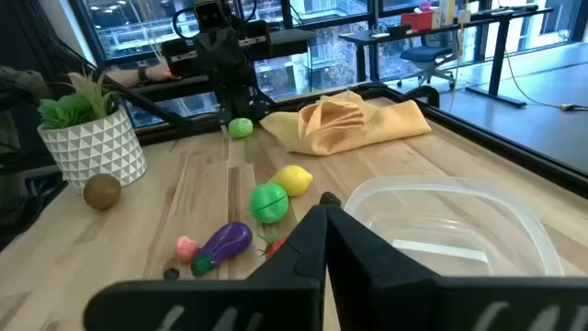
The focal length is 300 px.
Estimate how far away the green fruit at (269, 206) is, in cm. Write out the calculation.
Real size: about 4.8 cm
Endpoints: (269, 184), (269, 223)
Size in the image = 223 - 184 = 39 px
Distance = focal length * real size / size in the image = 300 * 4.8 / 39 = 36.9 cm
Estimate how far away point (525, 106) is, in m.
3.140
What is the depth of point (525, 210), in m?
0.332
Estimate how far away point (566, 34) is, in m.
3.985
